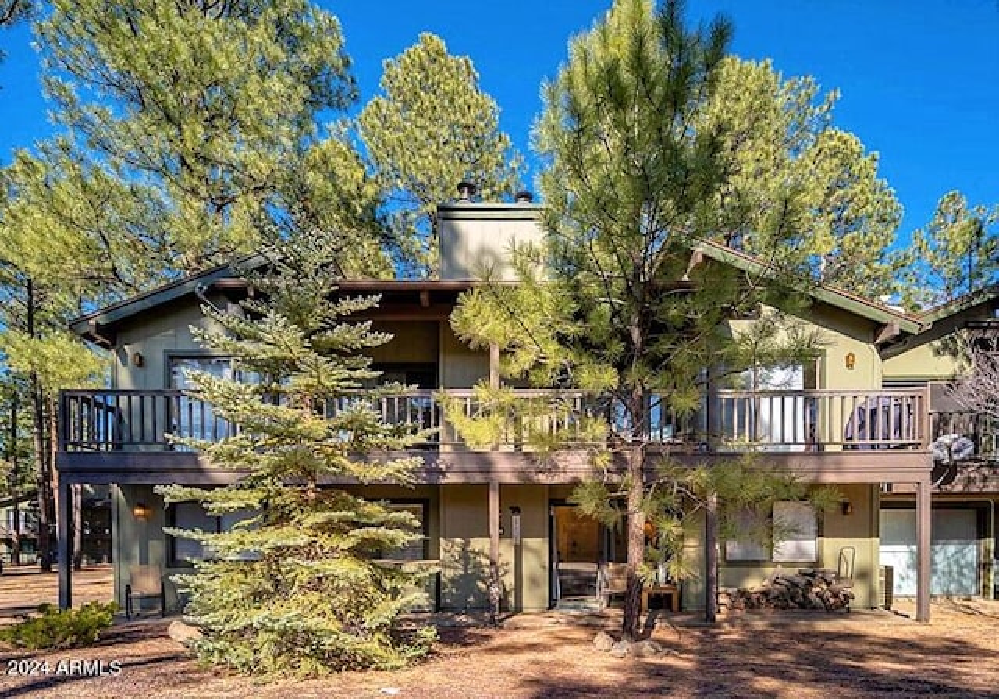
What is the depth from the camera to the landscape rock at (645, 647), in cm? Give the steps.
Edges: (631, 649), (662, 647)
Actual span across the view: about 34.6 cm
Span in the image = sqrt((662 - 631)^2 + (649 - 647)^2) = 31 px
Focal length: about 710 px
Depth = focal length * actual span / span in the image = 710 * 34.6 / 31 = 792.5 cm
